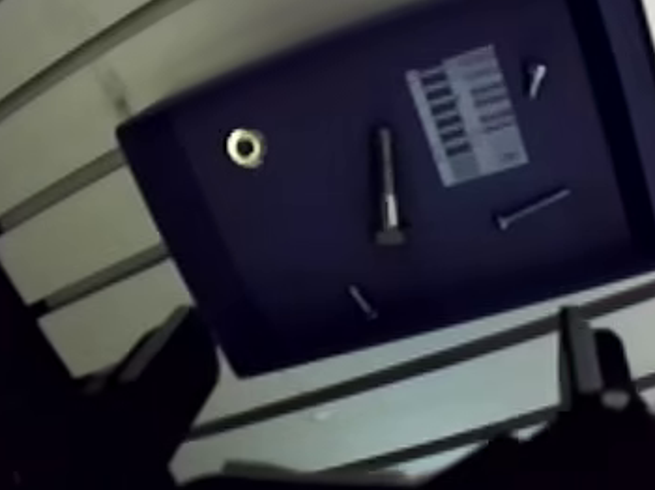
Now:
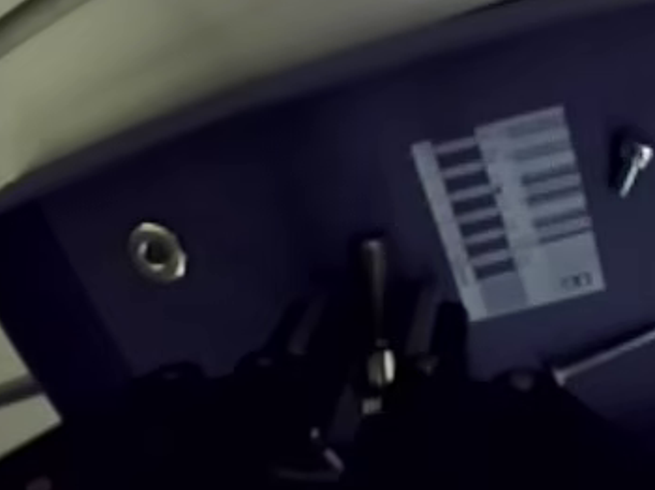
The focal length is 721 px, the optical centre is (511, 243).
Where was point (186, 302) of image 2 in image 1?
[263, 180]
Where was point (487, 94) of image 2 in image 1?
[449, 40]
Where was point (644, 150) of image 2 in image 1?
[541, 68]
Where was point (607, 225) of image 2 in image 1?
[525, 119]
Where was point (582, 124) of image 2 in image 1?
[505, 55]
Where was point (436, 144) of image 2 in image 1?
[420, 71]
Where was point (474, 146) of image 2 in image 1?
[442, 72]
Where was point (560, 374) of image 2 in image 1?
[503, 221]
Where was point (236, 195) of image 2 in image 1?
[301, 107]
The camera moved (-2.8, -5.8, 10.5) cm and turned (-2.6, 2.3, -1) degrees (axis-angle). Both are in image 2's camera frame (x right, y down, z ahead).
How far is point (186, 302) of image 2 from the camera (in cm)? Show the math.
Same point in image 1: (263, 180)
Lens distortion: too large to triangulate
Depth by eye ≈ 18.0 cm
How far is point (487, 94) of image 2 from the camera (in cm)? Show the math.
Same point in image 1: (449, 40)
Lens distortion: too large to triangulate
Depth by eye ≈ 15.7 cm
